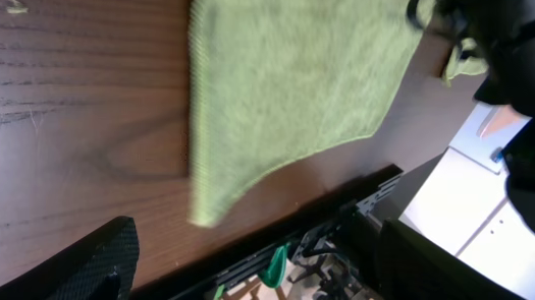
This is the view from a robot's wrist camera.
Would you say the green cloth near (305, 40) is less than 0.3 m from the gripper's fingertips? Yes.
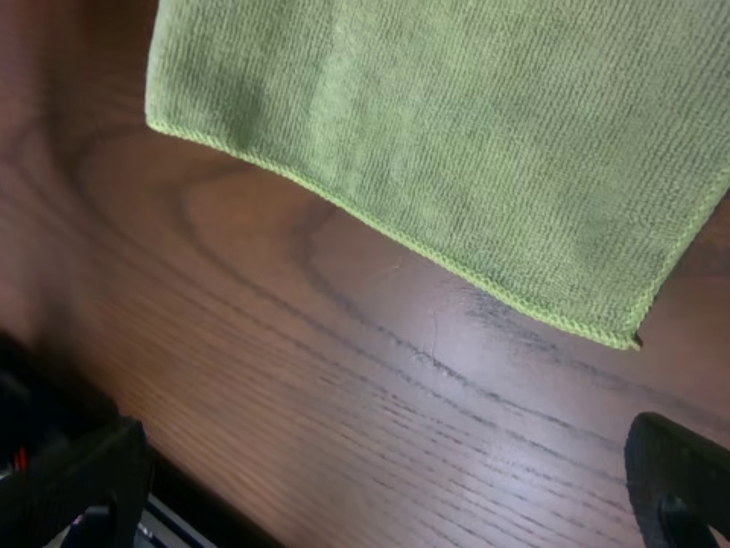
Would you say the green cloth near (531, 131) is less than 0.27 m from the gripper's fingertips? Yes.
